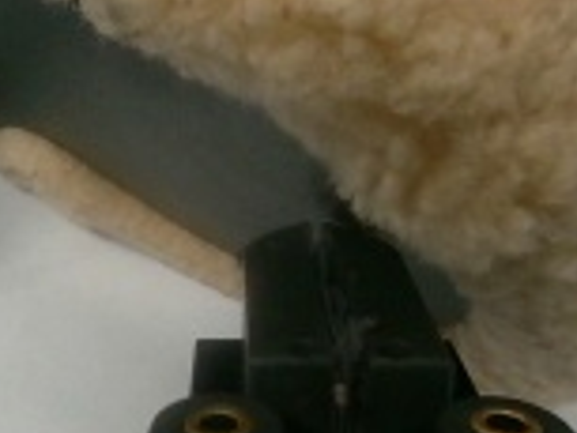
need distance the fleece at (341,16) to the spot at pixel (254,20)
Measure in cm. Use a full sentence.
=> A string stretched from the fleece at (341,16) to the spot at pixel (254,20) would measure 0.7 cm.
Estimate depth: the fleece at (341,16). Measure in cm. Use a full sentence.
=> The fleece at (341,16) has a depth from the camera of 6.2 cm.
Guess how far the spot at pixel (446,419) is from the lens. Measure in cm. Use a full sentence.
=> From the lens, the spot at pixel (446,419) is about 7.5 cm away.
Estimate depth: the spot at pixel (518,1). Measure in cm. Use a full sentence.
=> The spot at pixel (518,1) lies at roughly 6.3 cm from the camera.
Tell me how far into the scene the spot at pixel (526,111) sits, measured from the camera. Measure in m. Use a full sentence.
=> Along the camera's viewing axis, the spot at pixel (526,111) is 0.068 m out.
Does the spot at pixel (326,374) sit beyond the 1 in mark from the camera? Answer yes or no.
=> Yes.
